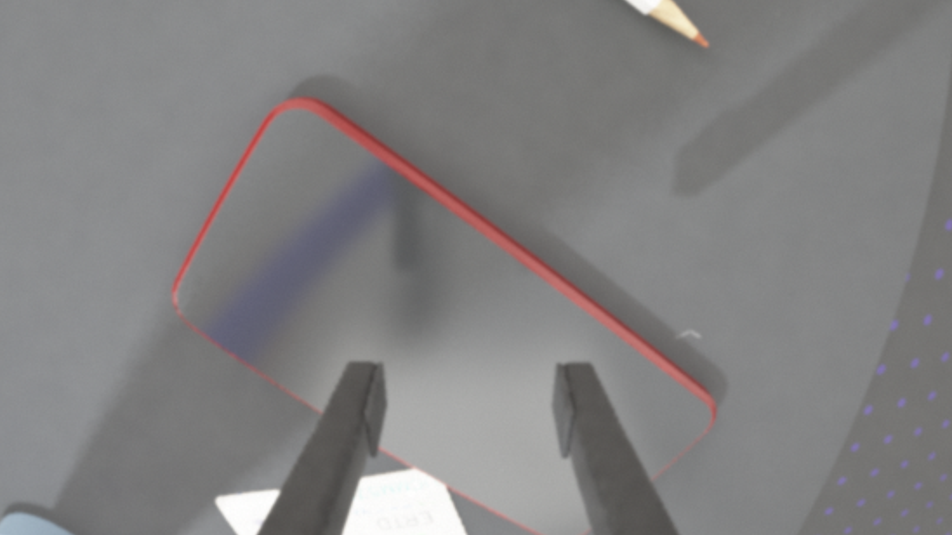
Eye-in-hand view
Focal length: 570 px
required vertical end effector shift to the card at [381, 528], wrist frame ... down: 4 inches
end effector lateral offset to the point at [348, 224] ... left: 1 inch
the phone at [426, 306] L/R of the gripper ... left
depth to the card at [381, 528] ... 7 inches
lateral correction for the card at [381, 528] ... left
